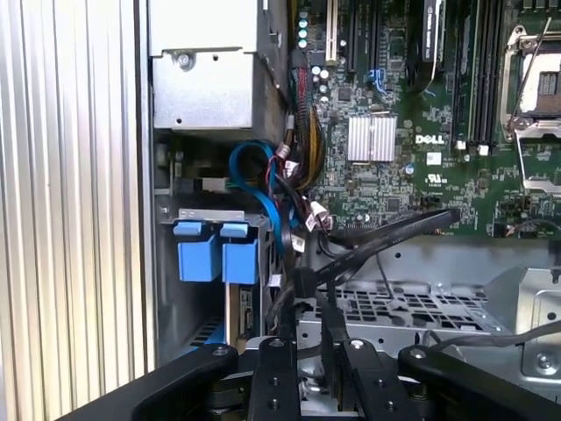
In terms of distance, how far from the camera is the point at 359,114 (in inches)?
13.09

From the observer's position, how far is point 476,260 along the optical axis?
0.35m

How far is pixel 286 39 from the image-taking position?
1.005 feet

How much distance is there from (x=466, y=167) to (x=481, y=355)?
0.17 metres

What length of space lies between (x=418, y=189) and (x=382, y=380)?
0.891 ft

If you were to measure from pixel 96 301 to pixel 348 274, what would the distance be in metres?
0.30

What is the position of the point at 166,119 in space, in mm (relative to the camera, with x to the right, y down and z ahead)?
(-70, -58, 210)

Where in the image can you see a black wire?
(399, 235)

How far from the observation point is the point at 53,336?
42.6 cm

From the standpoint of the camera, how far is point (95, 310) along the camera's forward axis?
1.360ft

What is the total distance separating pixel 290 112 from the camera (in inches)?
13.59

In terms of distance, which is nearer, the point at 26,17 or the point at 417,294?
the point at 417,294

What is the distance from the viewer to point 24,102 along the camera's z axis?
1.314 ft

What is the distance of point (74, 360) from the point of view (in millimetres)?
426

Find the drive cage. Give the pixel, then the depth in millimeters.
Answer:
[412,303], 324 millimeters

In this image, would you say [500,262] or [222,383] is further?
[500,262]

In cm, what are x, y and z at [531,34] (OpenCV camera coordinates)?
(22.3, -16.0, 30.5)

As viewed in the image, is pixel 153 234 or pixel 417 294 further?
pixel 417 294

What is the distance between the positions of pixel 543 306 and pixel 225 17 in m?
0.29
